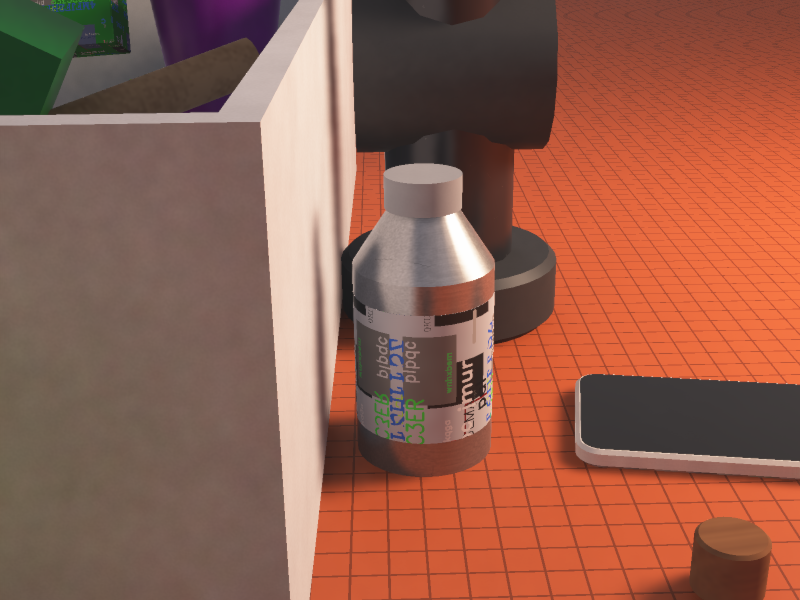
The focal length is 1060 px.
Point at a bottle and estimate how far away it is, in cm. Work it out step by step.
Pixel: (423, 329)
Opposite edges: (423, 163), (423, 476)
Size in pixels = 476 - 163 = 313 px
Actual size ≈ 12.3 cm
Depth = focal length * actual size / size in pixels = 1060 * 12.3 / 313 = 41.7 cm
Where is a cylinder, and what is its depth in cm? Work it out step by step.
Pixel: (730, 560)
Opposite edges: (692, 555), (769, 563)
Size in pixels = sqrt((769 - 692)^2 + (563 - 555)^2) = 77 px
Actual size ≈ 2.3 cm
Depth = focal length * actual size / size in pixels = 1060 * 2.3 / 77 = 31.7 cm
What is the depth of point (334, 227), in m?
0.531
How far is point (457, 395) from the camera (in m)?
0.410
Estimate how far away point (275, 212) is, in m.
0.267
